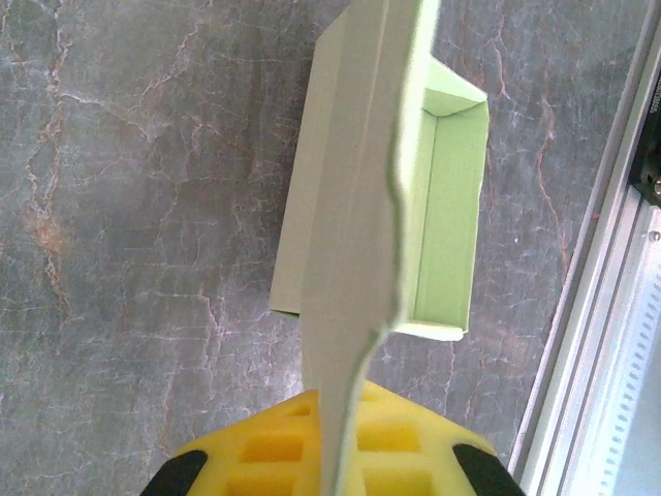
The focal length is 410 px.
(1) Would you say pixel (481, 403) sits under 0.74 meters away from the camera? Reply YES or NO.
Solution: YES.
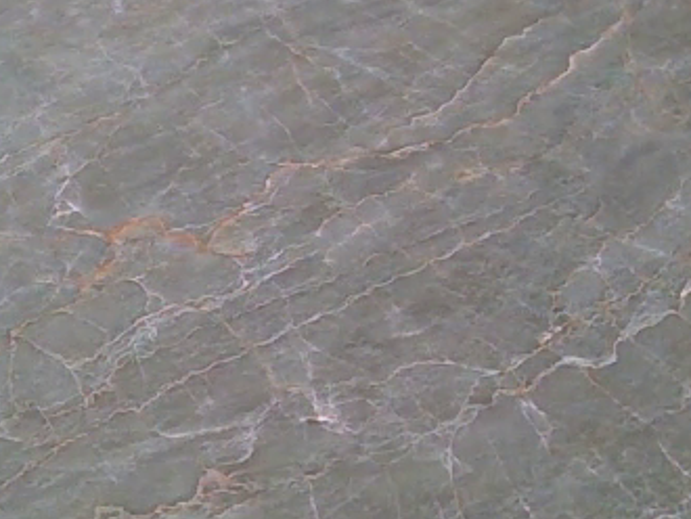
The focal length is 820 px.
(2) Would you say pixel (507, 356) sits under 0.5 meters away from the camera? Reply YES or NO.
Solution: YES.
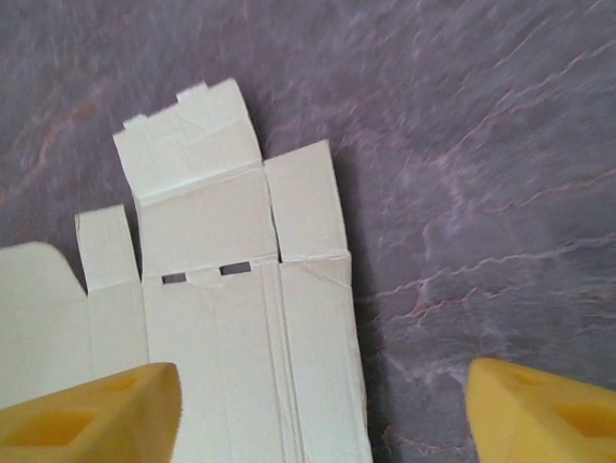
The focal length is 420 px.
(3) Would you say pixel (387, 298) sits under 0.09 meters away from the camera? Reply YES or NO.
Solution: NO.
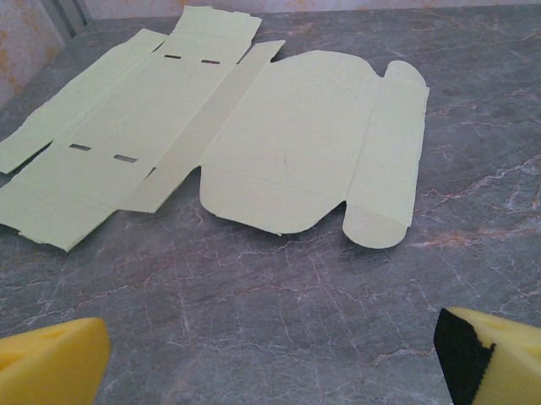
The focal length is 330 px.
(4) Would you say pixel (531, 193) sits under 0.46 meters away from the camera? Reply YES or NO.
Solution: YES.
